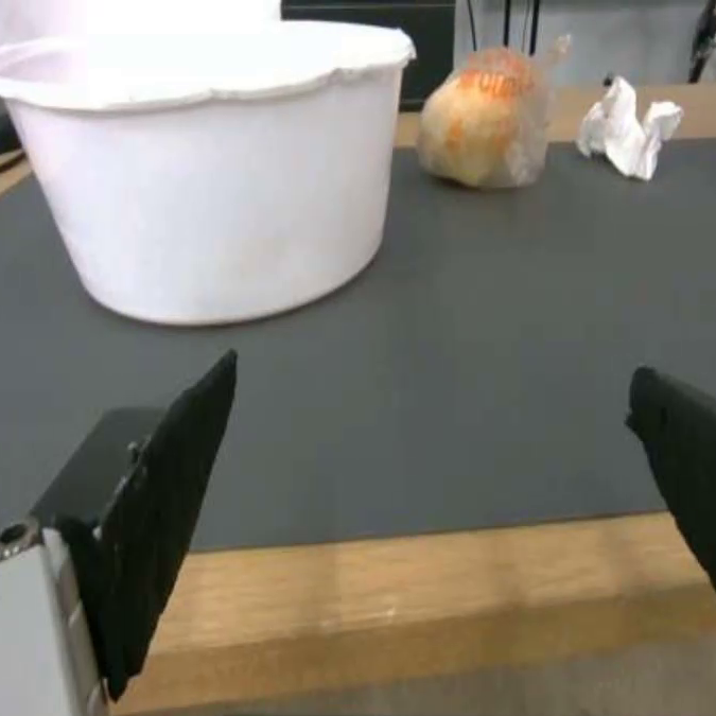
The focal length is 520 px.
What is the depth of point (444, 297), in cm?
28.6
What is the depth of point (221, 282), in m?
0.25
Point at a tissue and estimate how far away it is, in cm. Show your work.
Location: (613, 134)
Endpoints: (590, 109), (660, 145)
Apparent size = sqrt((660 - 590)^2 + (145 - 109)^2) = 79 px
Real size: about 6.6 cm
Depth = focal length * real size / apparent size = 520 * 6.6 / 79 = 43.4 cm
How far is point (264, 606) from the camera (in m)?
0.15
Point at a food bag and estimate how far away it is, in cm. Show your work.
Location: (483, 139)
Endpoints: (431, 94), (548, 118)
Apparent size = sqrt((548 - 431)^2 + (118 - 94)^2) = 119 px
Real size: about 9.5 cm
Depth = focal length * real size / apparent size = 520 * 9.5 / 119 = 41.5 cm
